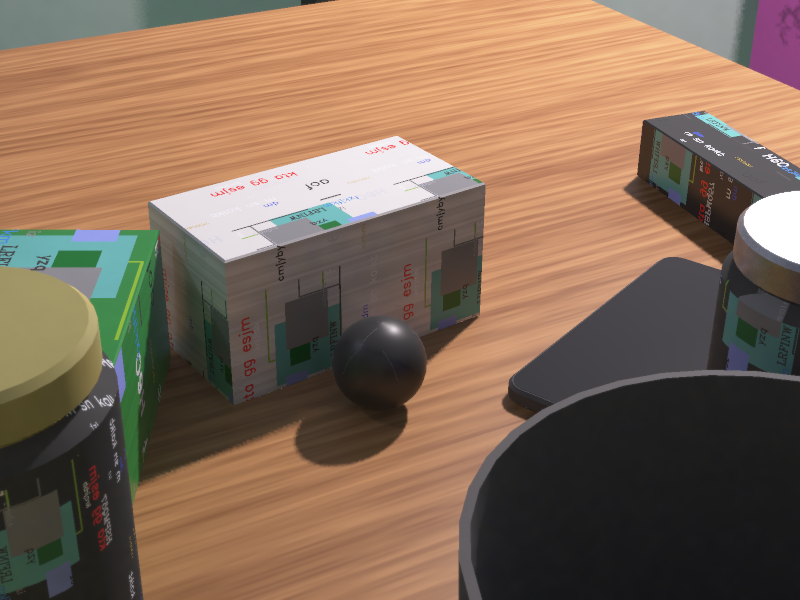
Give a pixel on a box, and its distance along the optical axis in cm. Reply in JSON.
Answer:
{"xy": [316, 260], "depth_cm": 54.1}

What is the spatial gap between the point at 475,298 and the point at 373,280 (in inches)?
2.55

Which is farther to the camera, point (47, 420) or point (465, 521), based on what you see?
point (465, 521)

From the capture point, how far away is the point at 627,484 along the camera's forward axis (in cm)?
41.1

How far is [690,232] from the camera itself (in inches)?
27.43

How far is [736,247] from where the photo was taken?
0.444 m

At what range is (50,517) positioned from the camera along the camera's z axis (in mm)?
309

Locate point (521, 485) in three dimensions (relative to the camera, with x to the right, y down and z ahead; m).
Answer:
(0.036, 0.054, 0.379)

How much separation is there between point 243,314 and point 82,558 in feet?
0.711

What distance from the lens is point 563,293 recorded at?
63.7 cm

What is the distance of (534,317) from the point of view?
24.24 inches

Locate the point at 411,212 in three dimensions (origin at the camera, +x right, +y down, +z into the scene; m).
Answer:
(0.005, -0.038, 0.562)

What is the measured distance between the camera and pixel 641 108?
33.74 inches

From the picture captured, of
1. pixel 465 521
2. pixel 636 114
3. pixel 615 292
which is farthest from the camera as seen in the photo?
pixel 636 114

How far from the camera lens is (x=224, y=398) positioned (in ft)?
1.816

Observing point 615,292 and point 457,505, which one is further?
point 615,292

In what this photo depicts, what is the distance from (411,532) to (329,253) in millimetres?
129

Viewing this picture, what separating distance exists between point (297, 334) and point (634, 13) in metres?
2.217
